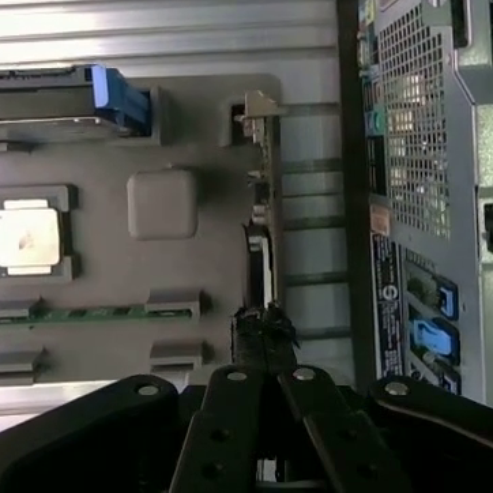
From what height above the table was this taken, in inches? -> 14
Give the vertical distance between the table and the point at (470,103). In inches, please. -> 6
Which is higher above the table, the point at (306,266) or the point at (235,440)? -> point at (235,440)
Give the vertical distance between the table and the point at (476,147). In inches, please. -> 6
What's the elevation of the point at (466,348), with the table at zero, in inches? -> 6
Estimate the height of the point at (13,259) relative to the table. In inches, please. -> 1
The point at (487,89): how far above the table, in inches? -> 6
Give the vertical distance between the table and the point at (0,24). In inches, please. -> 0
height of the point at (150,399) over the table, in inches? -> 11
